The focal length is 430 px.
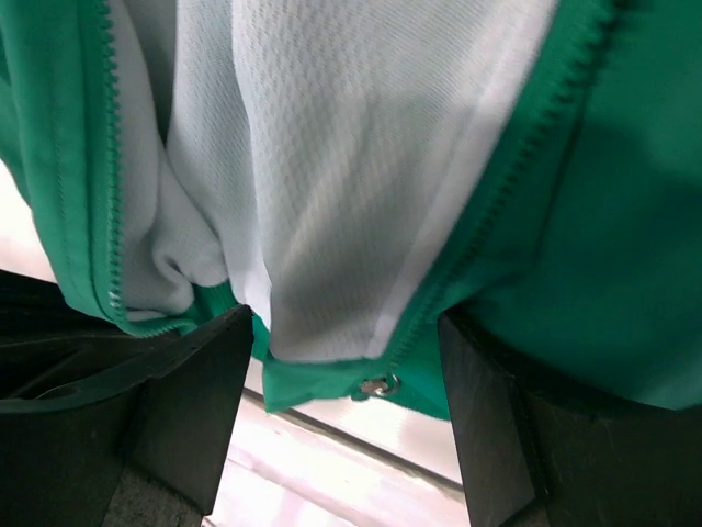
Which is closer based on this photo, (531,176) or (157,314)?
(531,176)

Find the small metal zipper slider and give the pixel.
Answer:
[381,384]

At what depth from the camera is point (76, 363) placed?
0.18m

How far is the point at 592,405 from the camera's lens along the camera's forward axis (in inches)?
2.60

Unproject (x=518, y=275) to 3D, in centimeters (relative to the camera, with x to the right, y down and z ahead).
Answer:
(4.2, 0.4, 11.6)

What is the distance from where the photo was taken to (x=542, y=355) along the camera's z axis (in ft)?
0.39

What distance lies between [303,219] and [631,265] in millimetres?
79

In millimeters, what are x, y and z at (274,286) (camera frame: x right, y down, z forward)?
(-25, 7, 124)

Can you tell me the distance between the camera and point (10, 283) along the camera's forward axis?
0.545 ft

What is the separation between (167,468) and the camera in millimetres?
85

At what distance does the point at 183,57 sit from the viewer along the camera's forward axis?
4.36 inches

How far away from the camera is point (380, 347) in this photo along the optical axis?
0.459 feet

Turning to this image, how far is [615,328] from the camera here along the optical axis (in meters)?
0.11

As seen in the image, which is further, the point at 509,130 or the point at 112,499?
the point at 509,130

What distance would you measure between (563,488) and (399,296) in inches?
2.90

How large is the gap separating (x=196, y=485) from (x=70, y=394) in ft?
0.14

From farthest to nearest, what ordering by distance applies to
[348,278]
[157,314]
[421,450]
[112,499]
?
[421,450] → [157,314] → [348,278] → [112,499]

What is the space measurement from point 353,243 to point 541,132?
0.173 ft
